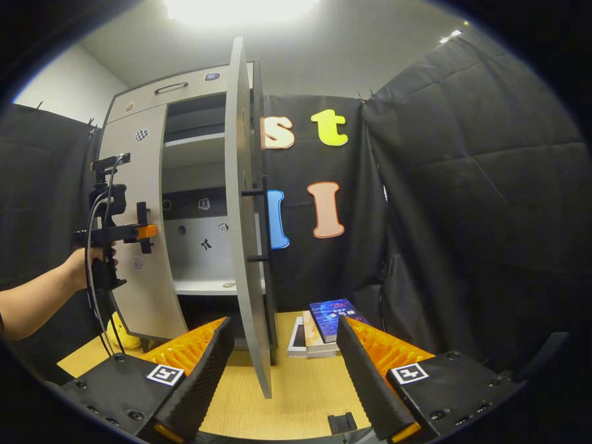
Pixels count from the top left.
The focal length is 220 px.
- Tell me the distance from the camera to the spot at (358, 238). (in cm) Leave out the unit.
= 109.8
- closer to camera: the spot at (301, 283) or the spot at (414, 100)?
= spot at (414, 100)
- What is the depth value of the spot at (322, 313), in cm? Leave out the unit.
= 74.8
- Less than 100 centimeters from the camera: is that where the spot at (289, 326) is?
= Yes.
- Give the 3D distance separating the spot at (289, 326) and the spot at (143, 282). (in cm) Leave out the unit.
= 64.9
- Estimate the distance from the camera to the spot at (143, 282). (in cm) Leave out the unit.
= 46.0
